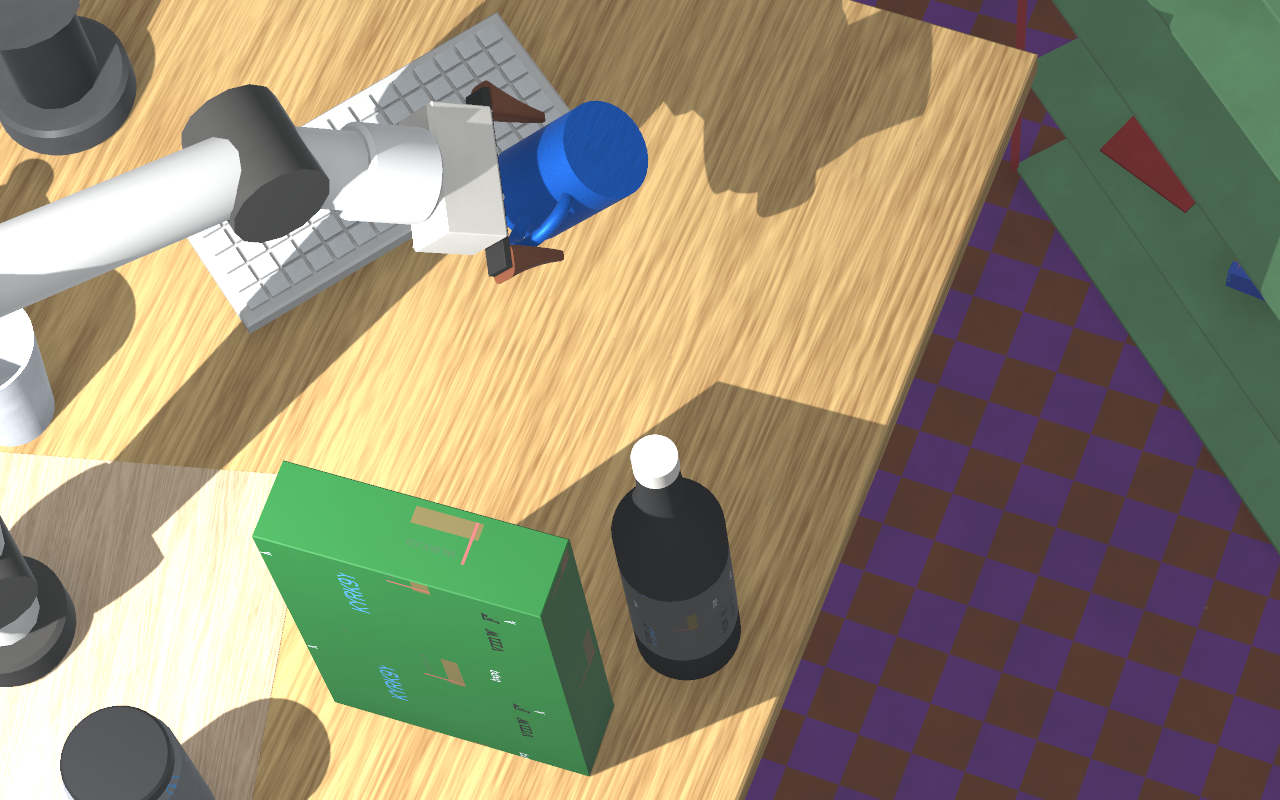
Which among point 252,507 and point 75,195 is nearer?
point 75,195

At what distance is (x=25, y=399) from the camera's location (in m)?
2.273

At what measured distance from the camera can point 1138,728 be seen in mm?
2869

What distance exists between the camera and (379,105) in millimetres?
2420

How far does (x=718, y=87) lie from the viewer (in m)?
2.419

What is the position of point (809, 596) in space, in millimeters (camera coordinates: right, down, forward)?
(121, 141, 2230)

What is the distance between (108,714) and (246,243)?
0.445 metres

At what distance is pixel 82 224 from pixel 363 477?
432 mm

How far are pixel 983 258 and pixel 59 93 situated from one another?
1.052 m

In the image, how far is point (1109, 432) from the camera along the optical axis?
9.840 ft

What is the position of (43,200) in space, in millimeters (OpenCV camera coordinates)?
(-465, -155, 2426)

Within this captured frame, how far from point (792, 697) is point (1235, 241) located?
1.995 feet

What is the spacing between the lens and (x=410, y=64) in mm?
2435

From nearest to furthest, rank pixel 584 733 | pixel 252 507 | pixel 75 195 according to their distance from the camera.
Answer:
pixel 75 195
pixel 584 733
pixel 252 507

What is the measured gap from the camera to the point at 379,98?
242.1 cm

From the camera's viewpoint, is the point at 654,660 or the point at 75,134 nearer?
the point at 654,660

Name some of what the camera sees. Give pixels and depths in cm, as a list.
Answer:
- box (439, 616): 197.3 cm
- mug (570, 171): 212.8 cm

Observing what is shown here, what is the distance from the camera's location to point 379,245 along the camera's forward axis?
93.21 inches
